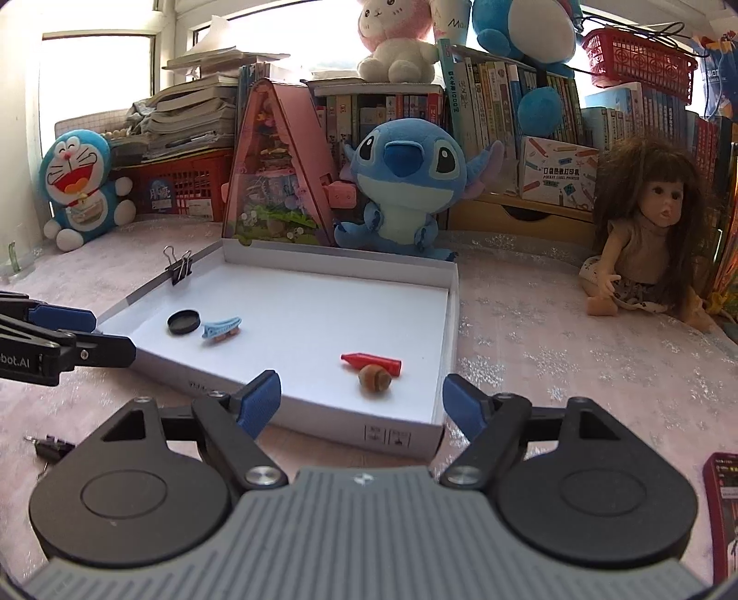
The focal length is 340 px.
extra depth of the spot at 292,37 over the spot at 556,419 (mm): 541
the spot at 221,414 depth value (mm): 79
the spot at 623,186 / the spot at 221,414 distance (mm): 459
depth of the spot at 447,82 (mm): 451
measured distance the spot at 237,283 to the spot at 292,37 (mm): 622
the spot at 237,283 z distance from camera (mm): 385
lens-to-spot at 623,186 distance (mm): 320
